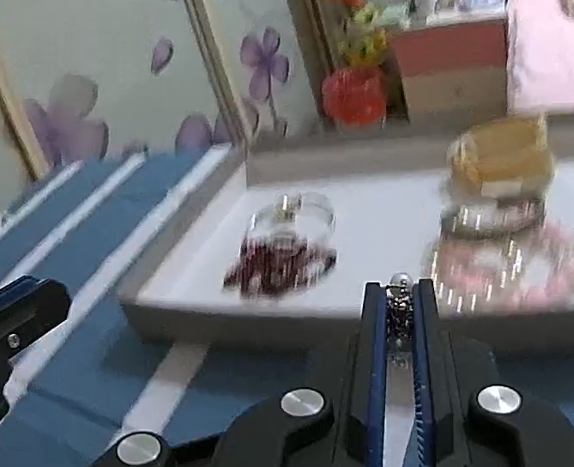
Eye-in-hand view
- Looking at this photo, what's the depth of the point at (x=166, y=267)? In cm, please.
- 37.6 cm
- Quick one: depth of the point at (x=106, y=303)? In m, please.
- 0.394 m
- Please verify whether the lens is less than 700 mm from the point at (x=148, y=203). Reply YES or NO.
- YES
